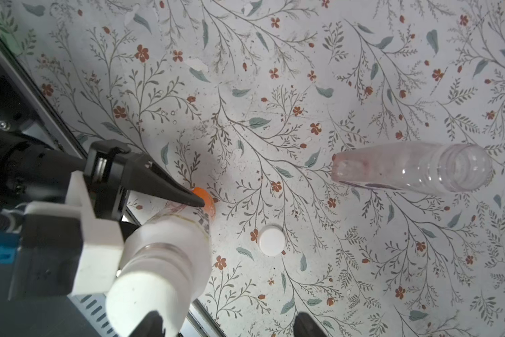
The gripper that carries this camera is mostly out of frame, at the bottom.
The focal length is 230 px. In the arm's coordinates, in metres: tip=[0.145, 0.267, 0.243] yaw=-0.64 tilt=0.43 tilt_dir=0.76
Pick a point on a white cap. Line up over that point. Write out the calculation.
White cap: at (272, 242)
Where the gripper would land: (216, 229)
Error right in the image: about 0.079 m
Error up in the image: about -0.016 m
Image right, in the arm's axes = (cos(yaw), sin(yaw)) = (cos(-0.64), sin(-0.64)) = (0.802, -0.597)
Image up, in the arm's axes = (-sin(yaw), cos(yaw)) = (0.597, 0.802)
Move = error right * image right + error up * image up = 0.079 * (0.802, -0.597) + (-0.016) * (0.597, 0.802) = (0.054, -0.060) m
Goal = tip + move = (0.145, 0.267) + (0.054, -0.060) = (0.199, 0.207) m
Length of the move = sqrt(0.054^2 + (-0.060)^2) = 0.081 m
Lined up to begin with (within 0.02 m)? 0.081 >= 0.02, so no
